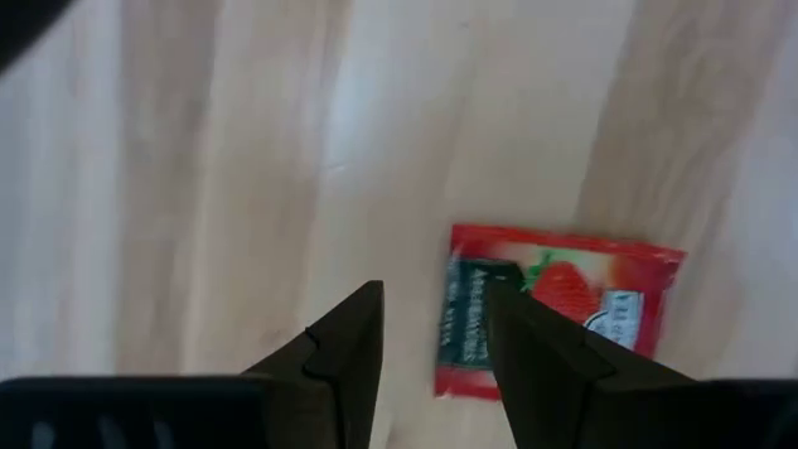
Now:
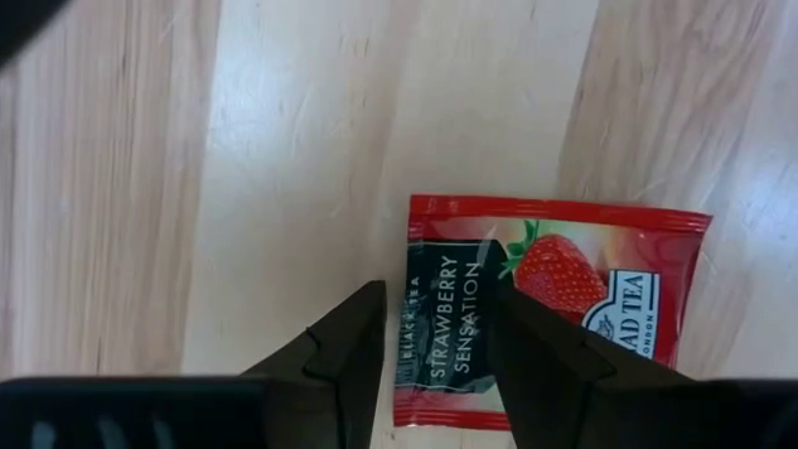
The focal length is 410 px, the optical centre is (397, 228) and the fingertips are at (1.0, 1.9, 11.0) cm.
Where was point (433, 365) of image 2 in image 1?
[465, 350]
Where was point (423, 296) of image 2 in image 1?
[458, 300]
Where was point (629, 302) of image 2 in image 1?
[619, 313]
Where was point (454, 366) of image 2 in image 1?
[482, 352]
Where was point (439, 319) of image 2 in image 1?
[471, 317]
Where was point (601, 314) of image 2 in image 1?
[597, 321]
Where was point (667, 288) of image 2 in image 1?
[649, 304]
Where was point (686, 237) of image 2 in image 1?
[667, 268]
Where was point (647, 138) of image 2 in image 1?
[650, 183]
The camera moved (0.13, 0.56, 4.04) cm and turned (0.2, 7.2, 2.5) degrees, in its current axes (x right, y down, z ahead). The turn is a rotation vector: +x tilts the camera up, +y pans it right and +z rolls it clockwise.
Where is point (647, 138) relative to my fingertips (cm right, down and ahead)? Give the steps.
Match in image 1: (650, 183)
Lens distortion: small
Corrected for the turn = (650, 183) rotated by (-0.2, -7.2, -2.5) degrees = (582, 178)
Shift in x = 582 − 647 = -65 px
Pixels from centre = 582 − 397 = 185 px
Depth = (focal length × move right − pixels from centre × move ahead) / shift = (410 × 0.13 − 185 × 4.04) / (-65) = (53.3 − 747.4) / (-65) = -694.1 / (-65) = 10.7 cm
Right of the camera = (x − centre x) × depth / focal length = (647 − 397) × 10.7 / 410 = 6.5 cm
Down from the camera = (y − centre y) × depth / focal length = (138 − 228) × 10.7 / 410 = -2.3 cm
From the fingertips = (right, down, depth) − fingertips = (6.5, -2.3, 10.7) − (1.0, 1.9, 11.0) = (5.5, -4.2, -0.3) cm
Between the fingers? no
